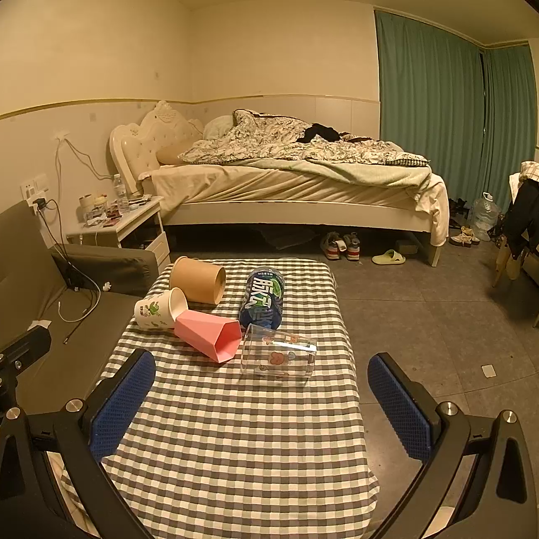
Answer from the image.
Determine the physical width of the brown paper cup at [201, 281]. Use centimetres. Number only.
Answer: 7.5
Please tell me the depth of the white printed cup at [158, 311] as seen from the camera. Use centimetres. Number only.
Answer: 38.9
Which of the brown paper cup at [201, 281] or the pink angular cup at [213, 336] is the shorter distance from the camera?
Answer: pink angular cup
